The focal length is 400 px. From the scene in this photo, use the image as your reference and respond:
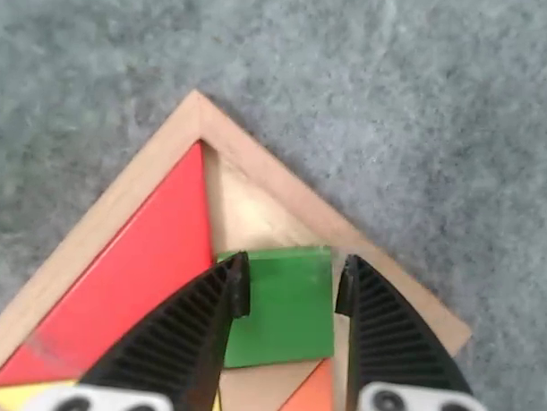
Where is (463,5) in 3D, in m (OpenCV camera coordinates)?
(0.064, -0.068, 0.135)

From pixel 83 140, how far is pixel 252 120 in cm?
5.3

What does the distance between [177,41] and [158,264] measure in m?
0.07

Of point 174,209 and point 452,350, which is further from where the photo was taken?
point 452,350

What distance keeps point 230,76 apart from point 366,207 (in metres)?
0.06

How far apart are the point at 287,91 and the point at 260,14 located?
0.083 ft

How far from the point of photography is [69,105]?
0.12 m

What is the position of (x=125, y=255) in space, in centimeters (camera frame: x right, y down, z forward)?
(-4.4, 1.5, 12.3)

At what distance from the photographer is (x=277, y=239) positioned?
0.14 meters

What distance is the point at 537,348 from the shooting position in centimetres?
15.4

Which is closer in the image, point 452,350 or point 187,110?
point 187,110

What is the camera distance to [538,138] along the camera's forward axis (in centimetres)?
14.4

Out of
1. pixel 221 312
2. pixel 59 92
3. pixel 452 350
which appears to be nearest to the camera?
pixel 221 312

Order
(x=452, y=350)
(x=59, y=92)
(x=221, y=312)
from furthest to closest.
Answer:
(x=452, y=350), (x=59, y=92), (x=221, y=312)

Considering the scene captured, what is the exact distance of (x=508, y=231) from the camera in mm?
147

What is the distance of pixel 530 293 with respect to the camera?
0.15 metres

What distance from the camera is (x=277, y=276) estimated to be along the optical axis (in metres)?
0.13

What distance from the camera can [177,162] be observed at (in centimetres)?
12.3

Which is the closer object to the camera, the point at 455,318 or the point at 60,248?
the point at 60,248

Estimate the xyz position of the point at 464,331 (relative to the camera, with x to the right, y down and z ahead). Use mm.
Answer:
(68, 45, 144)

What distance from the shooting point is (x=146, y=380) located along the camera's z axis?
8.1cm

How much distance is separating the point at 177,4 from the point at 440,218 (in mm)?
113

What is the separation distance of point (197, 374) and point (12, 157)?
0.297 feet
